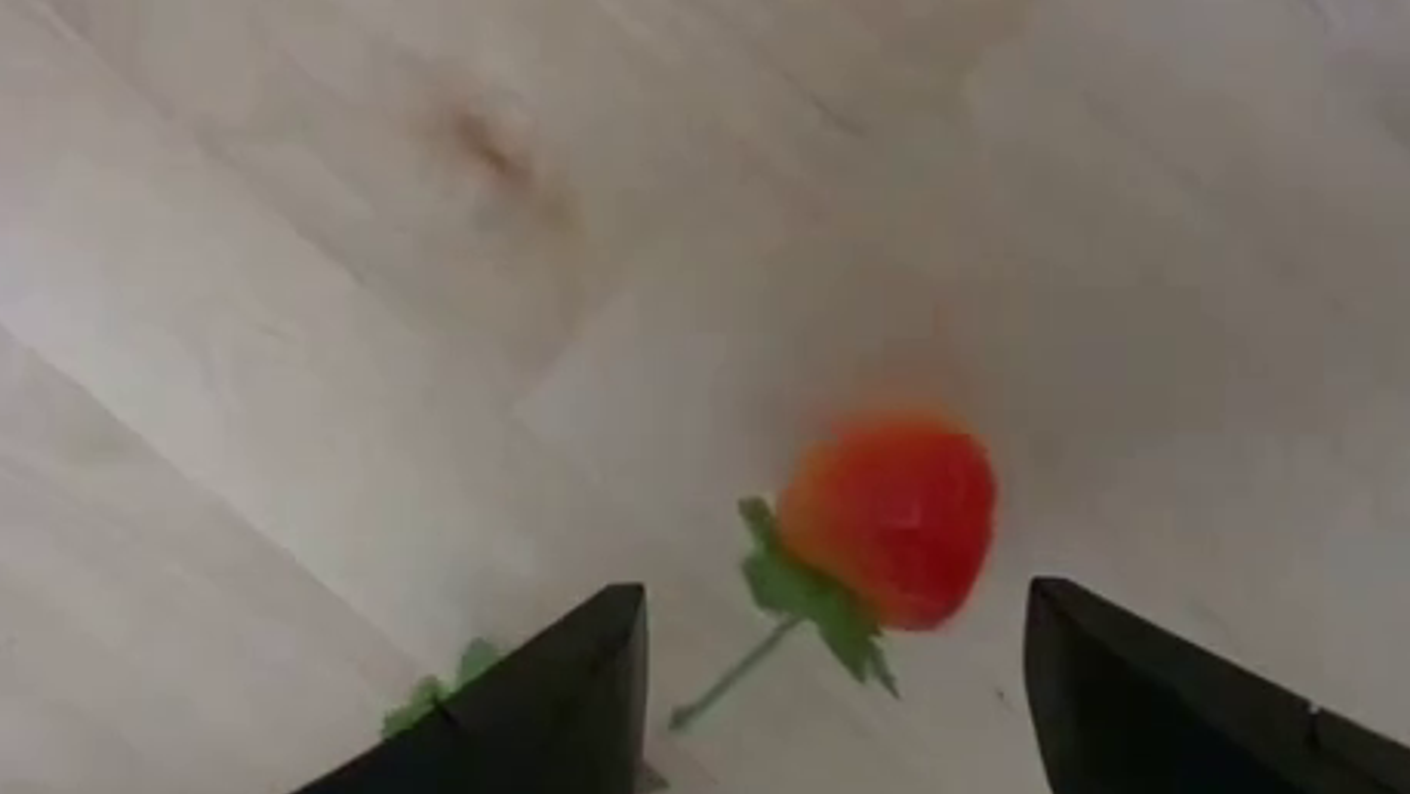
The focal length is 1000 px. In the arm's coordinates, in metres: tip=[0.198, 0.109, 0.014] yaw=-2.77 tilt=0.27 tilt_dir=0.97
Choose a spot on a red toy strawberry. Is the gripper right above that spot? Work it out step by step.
Red toy strawberry: at (866, 558)
Where the gripper would land: (849, 544)
Gap right in the image ≈ 0.002 m
Gap up in the image ≈ -0.002 m
Image right, in the arm's axes = (cos(yaw), sin(yaw)) = (cos(-2.77), sin(-2.77)) = (-0.932, -0.363)
Image up, in the arm's axes = (-sin(yaw), cos(yaw)) = (0.363, -0.932)
Move = gap right × image right + gap up × image up = 0.002 × (-0.932, -0.363) + (-0.002) × (0.363, -0.932) = (-0.003, 0.001) m
Goal = tip + move = (0.198, 0.109) + (-0.003, 0.001) = (0.195, 0.110) m
Length of the move = √((-0.003)² + 0.001²) = 0.003 m
Lined up (within 0.02 m)? 0.003 < 0.02, so yes
